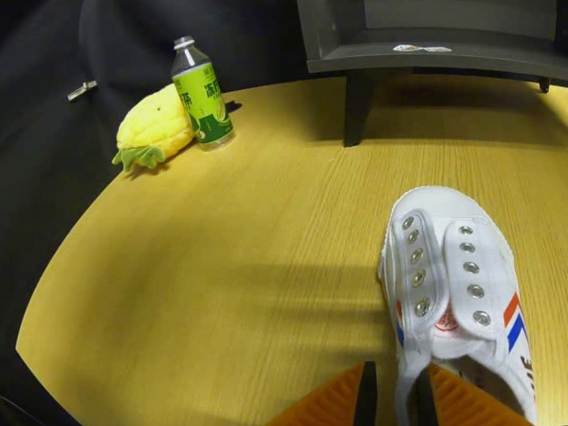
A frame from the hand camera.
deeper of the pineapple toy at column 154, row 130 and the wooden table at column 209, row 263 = pineapple toy
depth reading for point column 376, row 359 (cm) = 17.1
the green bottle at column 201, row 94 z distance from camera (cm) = 40.2
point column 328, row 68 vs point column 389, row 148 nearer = point column 328, row 68
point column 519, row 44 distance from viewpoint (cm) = 25.7
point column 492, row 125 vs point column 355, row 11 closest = point column 492, row 125
